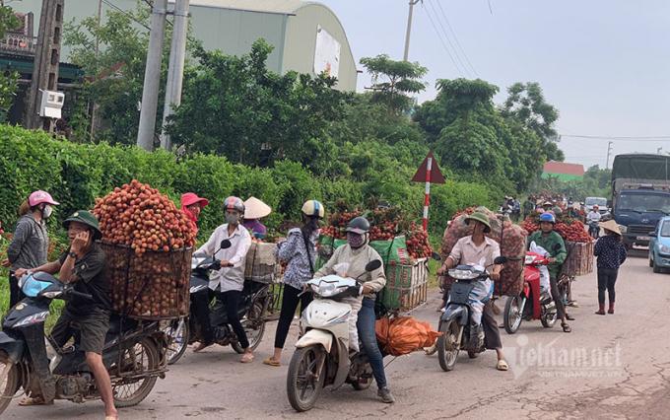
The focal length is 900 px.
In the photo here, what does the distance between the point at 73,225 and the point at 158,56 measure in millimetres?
12852

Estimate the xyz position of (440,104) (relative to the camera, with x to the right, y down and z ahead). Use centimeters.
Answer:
(543, -543, 4641)

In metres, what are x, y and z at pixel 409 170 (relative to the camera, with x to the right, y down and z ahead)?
(2.61, -1.40, 31.73)

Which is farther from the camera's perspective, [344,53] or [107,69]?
[344,53]

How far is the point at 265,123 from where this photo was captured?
1975cm

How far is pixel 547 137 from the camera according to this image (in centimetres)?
6588

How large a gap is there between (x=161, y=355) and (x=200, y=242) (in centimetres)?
842

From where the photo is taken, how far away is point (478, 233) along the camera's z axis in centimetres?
1006

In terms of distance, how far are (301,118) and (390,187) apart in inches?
237

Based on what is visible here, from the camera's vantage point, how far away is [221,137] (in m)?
19.9

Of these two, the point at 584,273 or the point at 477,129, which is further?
the point at 477,129

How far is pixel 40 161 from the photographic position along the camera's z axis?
41.6 feet

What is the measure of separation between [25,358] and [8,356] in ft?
0.43

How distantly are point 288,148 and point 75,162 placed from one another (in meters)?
7.68

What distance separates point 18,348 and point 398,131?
3550 centimetres

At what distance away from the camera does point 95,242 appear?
6820 mm

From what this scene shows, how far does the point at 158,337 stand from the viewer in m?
7.43

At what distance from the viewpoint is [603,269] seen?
1504 centimetres

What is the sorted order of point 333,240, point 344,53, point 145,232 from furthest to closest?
point 344,53, point 333,240, point 145,232

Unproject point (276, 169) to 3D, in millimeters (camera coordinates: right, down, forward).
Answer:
(-1246, -869, 19234)

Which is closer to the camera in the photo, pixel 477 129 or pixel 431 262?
pixel 431 262

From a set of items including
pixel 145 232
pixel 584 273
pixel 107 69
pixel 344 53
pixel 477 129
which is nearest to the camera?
pixel 145 232

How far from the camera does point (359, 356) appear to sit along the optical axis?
8172 millimetres
